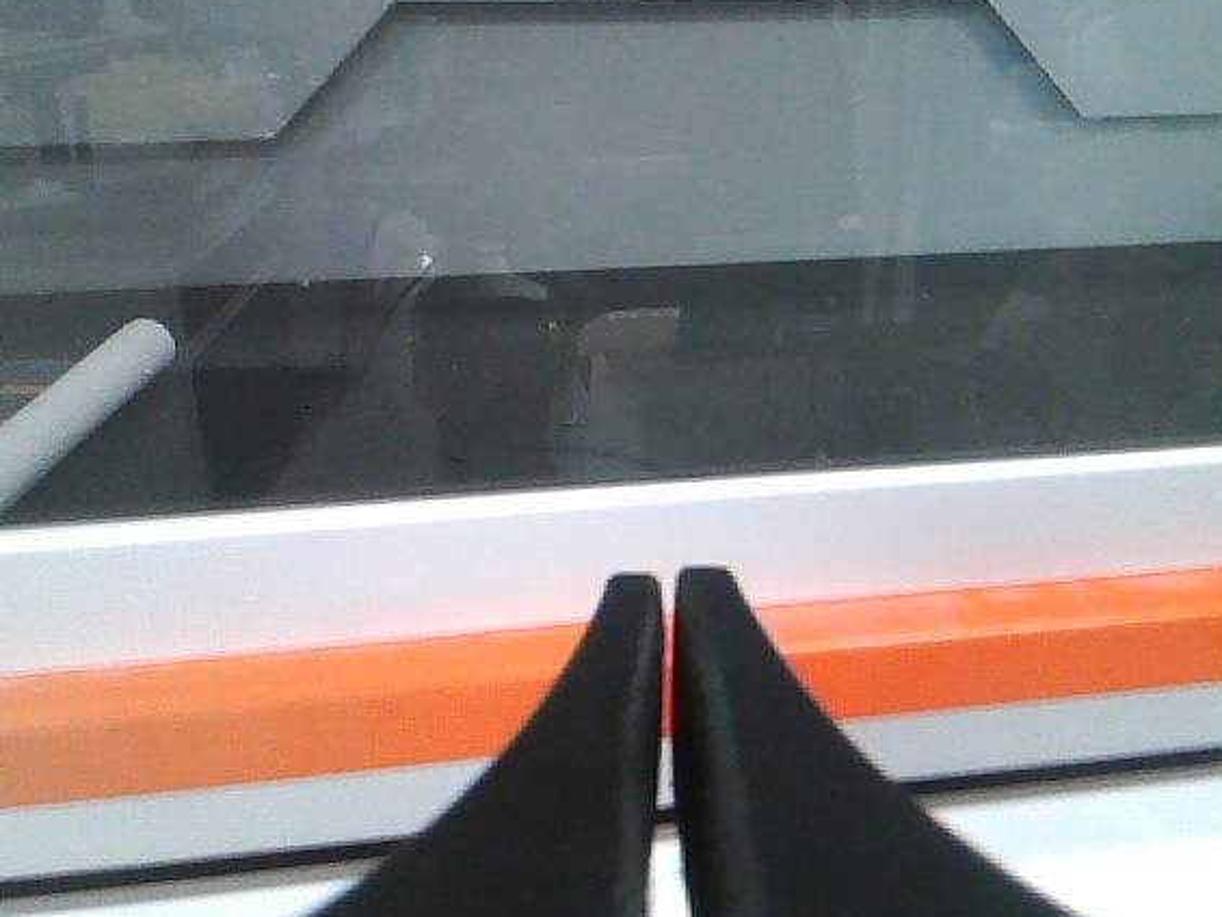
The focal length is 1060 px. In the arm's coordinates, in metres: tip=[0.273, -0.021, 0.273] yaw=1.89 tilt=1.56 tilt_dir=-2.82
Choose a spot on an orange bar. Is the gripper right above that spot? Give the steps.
Orange bar: at (306, 712)
Spot straight below the gripper: (672, 824)
Error right in the image ≈ -0.088 m
Error up in the image ≈ 0.111 m
Image right, in the arm's axes = (cos(yaw), sin(yaw)) = (cos(1.89), sin(1.89)) = (-0.314, 0.949)
Image up, in the arm's axes = (-sin(yaw), cos(yaw)) = (-0.949, -0.314)
Move = error right · image right + error up · image up = -0.088 · (-0.314, 0.949) + 0.111 · (-0.949, -0.314) = (-0.078, -0.118) m
Target = tip + move = (0.273, -0.021) + (-0.078, -0.118) = (0.195, -0.139) m
Length of the move = √((-0.078)² + (-0.118)²) = 0.141 m
Lined up (within 0.02 m)? 0.141 ≥ 0.02, so no
